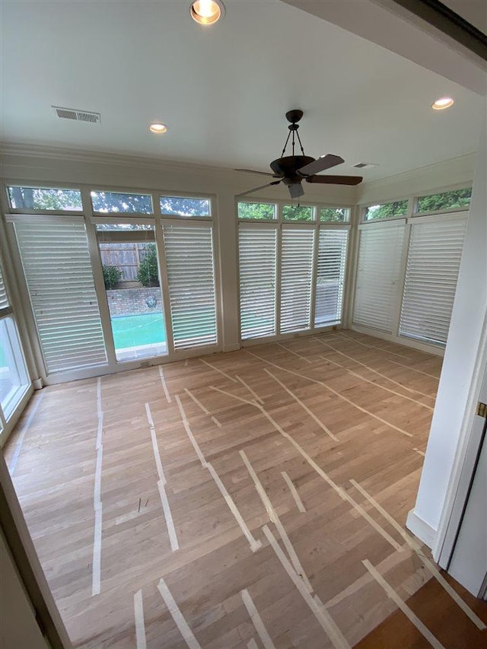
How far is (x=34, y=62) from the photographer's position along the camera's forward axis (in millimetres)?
1644

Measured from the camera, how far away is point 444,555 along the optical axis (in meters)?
1.38

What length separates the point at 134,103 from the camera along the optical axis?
2.10m

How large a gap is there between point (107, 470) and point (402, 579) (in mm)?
2060

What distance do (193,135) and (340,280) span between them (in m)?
3.76

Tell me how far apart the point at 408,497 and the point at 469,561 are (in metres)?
0.51

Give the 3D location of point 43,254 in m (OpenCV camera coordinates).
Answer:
(-2.40, -0.84, 3.13)

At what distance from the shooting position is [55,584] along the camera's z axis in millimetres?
1372

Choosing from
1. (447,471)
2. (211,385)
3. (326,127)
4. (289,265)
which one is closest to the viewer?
(447,471)

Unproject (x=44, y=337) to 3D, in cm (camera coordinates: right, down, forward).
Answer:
(-253, 16, 331)

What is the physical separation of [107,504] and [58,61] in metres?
2.92

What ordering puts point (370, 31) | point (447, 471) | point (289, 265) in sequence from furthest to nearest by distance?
point (289, 265)
point (447, 471)
point (370, 31)

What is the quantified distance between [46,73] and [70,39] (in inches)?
16.9

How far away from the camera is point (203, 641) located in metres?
1.17

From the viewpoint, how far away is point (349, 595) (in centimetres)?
131

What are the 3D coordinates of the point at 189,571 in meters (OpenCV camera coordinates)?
(-0.29, 1.35, 1.43)

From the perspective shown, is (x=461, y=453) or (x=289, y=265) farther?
(x=289, y=265)

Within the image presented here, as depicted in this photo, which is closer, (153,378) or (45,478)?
(45,478)

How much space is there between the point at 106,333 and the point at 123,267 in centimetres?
94

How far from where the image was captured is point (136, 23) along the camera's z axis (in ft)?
4.57

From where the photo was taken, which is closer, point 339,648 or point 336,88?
point 339,648

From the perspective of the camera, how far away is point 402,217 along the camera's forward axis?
430cm

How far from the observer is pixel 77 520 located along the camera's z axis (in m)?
1.71
